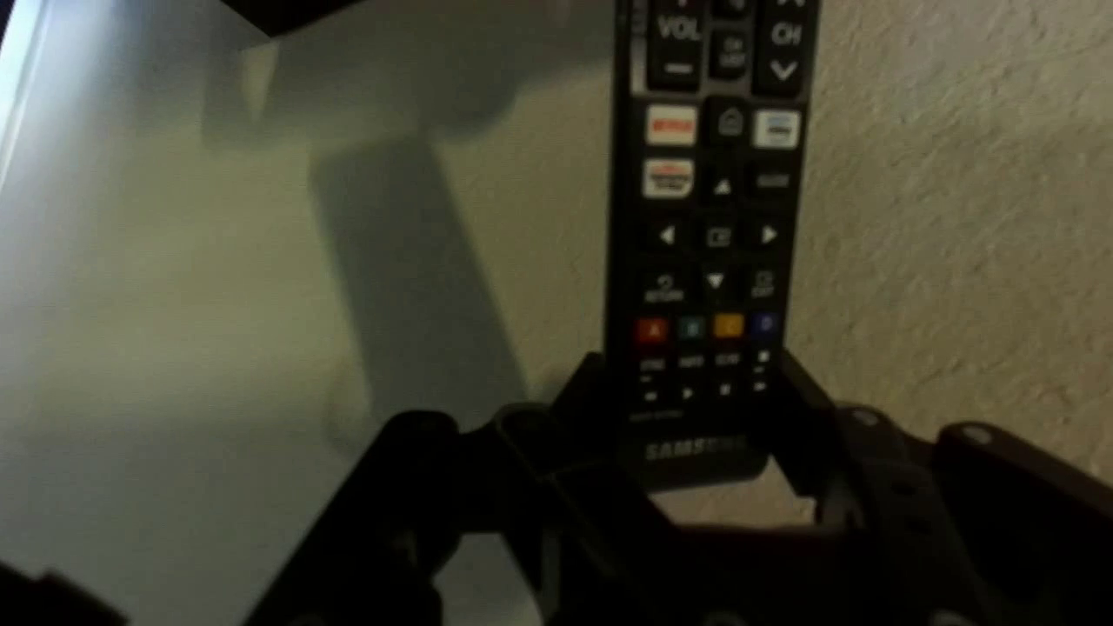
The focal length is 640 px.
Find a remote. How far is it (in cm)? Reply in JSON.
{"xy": [713, 55], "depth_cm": 12.7}
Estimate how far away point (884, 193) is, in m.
0.215
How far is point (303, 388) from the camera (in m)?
0.324
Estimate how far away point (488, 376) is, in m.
0.272
